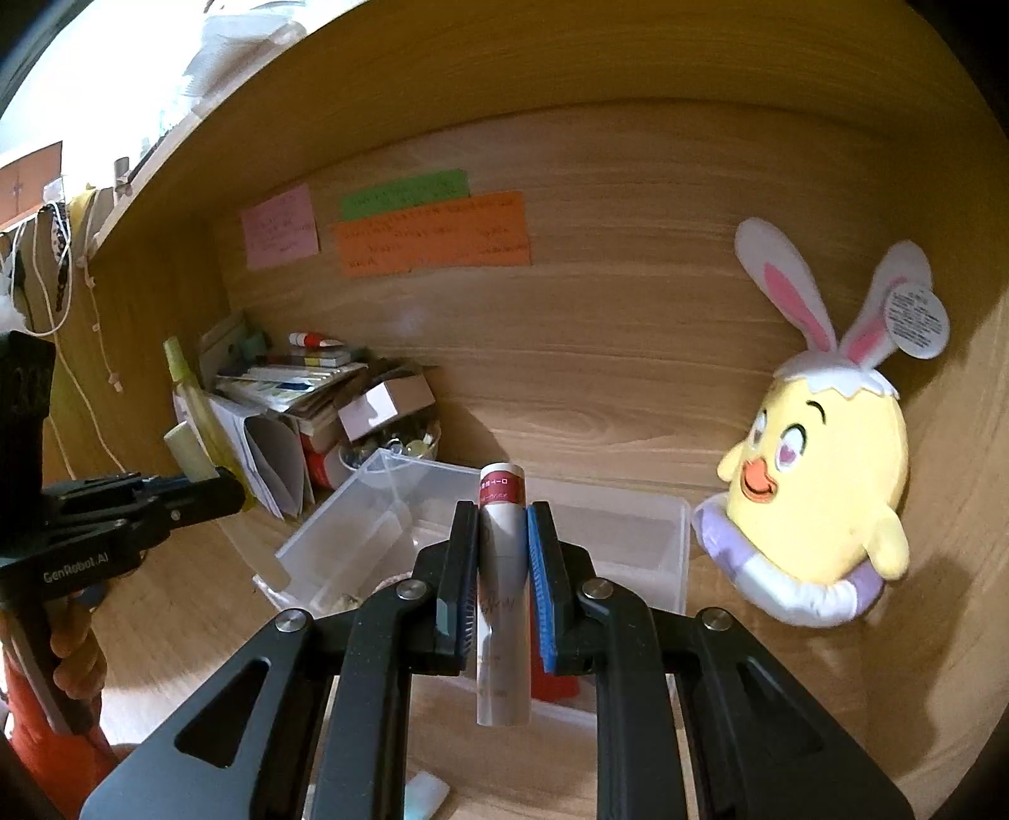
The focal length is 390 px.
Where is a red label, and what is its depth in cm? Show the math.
Pixel: (499, 485)
Edges: (479, 488), (524, 488)
Size in the image = 524 − 479 = 45 px
Actual size ≈ 1.5 cm
Depth = focal length × actual size / size in the image = 390 × 1.5 / 45 = 13.0 cm
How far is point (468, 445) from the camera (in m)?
0.432
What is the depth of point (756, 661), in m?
0.051
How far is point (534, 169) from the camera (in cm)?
26.6
